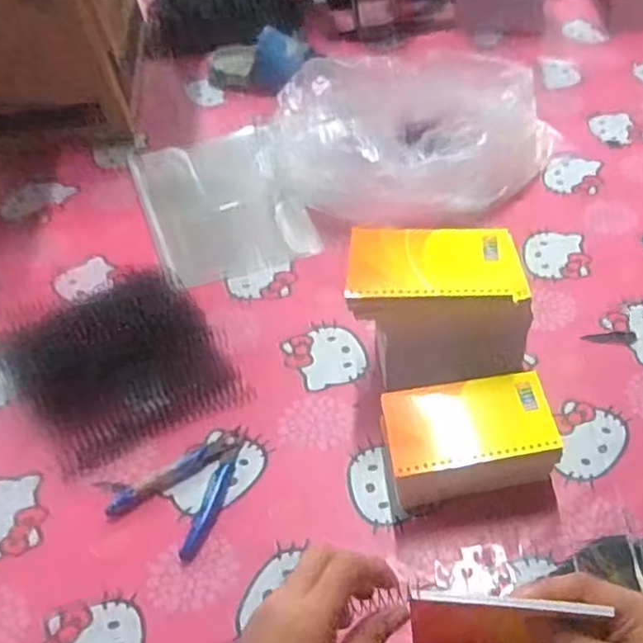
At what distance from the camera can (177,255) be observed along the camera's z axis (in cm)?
80.2

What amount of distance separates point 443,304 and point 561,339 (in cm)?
17.5

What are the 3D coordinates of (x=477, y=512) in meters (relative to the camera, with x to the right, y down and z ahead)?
(0.131, 0.160, 0.514)

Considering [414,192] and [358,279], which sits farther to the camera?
[414,192]

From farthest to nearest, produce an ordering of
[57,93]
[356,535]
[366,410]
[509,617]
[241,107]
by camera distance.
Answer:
[241,107] > [57,93] > [366,410] > [356,535] > [509,617]

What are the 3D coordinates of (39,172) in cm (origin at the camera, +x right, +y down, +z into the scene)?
(-32.9, -16.8, 95.9)

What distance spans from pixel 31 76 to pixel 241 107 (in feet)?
0.823

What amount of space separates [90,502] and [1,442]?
0.114 metres

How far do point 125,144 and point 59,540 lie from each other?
57.3cm

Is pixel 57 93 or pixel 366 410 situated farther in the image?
pixel 57 93

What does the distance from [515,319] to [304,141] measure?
0.336 m

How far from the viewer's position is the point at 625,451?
0.531m

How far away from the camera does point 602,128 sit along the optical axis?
876mm

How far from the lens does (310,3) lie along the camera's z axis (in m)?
1.233

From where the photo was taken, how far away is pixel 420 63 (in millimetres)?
843

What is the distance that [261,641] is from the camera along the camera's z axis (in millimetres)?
352

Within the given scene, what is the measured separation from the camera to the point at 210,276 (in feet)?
2.529

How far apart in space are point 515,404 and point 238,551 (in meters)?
0.253

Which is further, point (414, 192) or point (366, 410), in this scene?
point (414, 192)

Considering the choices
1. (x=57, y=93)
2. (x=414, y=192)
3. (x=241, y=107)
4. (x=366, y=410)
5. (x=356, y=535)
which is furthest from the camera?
(x=241, y=107)

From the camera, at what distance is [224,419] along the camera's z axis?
0.629 m

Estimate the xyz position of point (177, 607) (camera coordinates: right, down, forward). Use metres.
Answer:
(-0.106, 0.220, 0.506)

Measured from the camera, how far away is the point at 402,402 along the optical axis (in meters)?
0.528
